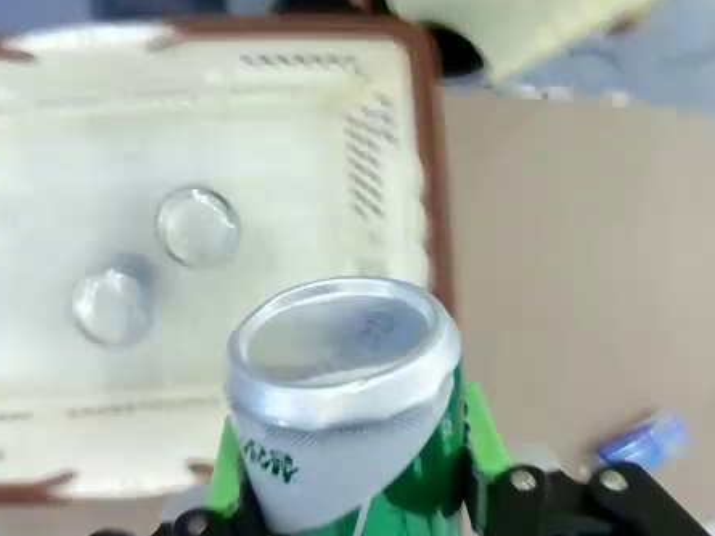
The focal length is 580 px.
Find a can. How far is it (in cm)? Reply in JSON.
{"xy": [343, 369], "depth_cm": 10.8}
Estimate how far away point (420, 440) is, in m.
0.107
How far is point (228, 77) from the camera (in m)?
0.368
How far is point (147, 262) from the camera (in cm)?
47.1
